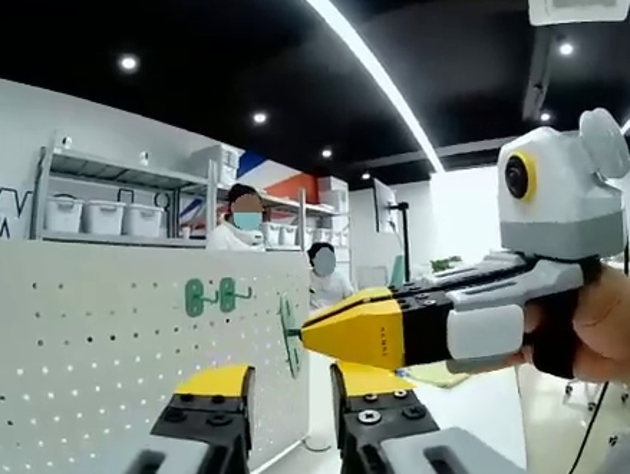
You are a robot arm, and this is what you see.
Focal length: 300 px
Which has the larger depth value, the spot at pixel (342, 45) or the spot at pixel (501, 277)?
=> The spot at pixel (342, 45)
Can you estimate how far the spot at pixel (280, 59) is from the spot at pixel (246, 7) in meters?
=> 0.76 m
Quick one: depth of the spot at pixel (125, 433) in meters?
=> 0.22 m
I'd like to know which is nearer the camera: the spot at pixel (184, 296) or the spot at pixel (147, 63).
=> The spot at pixel (184, 296)
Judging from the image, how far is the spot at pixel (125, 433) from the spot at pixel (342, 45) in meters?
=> 2.97 m
